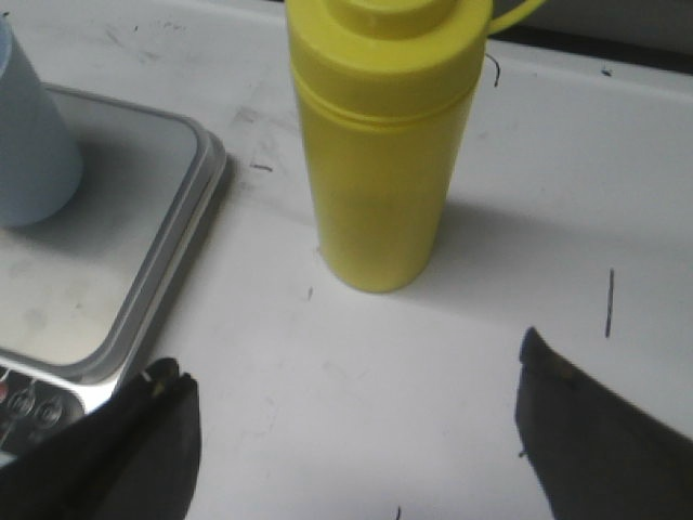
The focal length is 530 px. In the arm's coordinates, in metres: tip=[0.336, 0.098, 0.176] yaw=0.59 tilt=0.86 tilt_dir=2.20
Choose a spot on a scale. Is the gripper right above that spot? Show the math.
Scale: at (88, 273)
Going straight down, the gripper lands at: (371, 471)
Error right in the picture ~ -0.134 m
Error up in the picture ~ 0.088 m
Picture right, in the arm's axes = (cos(yaw), sin(yaw)) = (cos(0.59), sin(0.59)) = (0.831, 0.556)
Picture up, in the arm's axes = (-sin(yaw), cos(yaw)) = (-0.556, 0.831)
Move = error right * picture right + error up * picture up = -0.134 * (0.831, 0.556) + 0.088 * (-0.556, 0.831) = (-0.160, -0.001) m
New position = tip + move = (0.336, 0.098) + (-0.160, -0.001) = (0.176, 0.097) m
Length of the move = sqrt((-0.160)**2 + (-0.001)**2) = 0.160 m
Lined up (within 0.02 m)? 0.160 >= 0.02, so no
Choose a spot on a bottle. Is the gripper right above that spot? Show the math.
Bottle: at (386, 70)
Going straight down, the gripper lands at: (371, 471)
Error right in the picture ~ 0.011 m
Error up in the picture ~ 0.084 m
Picture right, in the arm's axes = (cos(yaw), sin(yaw)) = (cos(0.59), sin(0.59)) = (0.831, 0.556)
Picture up, in the arm's axes = (-sin(yaw), cos(yaw)) = (-0.556, 0.831)
Move = error right * picture right + error up * picture up = 0.011 * (0.831, 0.556) + 0.084 * (-0.556, 0.831) = (-0.038, 0.076) m
New position = tip + move = (0.336, 0.098) + (-0.038, 0.076) = (0.298, 0.174) m
Length of the move = sqrt((-0.038)**2 + 0.076**2) = 0.085 m
Lined up (within 0.02 m)? 0.085 >= 0.02, so no
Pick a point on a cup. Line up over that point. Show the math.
Cup: at (39, 154)
Going straight down, the gripper lands at: (371, 471)
Error right in the picture ~ -0.143 m
Error up in the picture ~ 0.127 m
Picture right, in the arm's axes = (cos(yaw), sin(yaw)) = (cos(0.59), sin(0.59)) = (0.831, 0.556)
Picture up, in the arm's axes = (-sin(yaw), cos(yaw)) = (-0.556, 0.831)
Move = error right * picture right + error up * picture up = -0.143 * (0.831, 0.556) + 0.127 * (-0.556, 0.831) = (-0.189, 0.026) m
New position = tip + move = (0.336, 0.098) + (-0.189, 0.026) = (0.147, 0.124) m
Length of the move = sqrt((-0.189)**2 + 0.026**2) = 0.191 m
Lined up to begin with (within 0.02 m)? 0.191 >= 0.02, so no
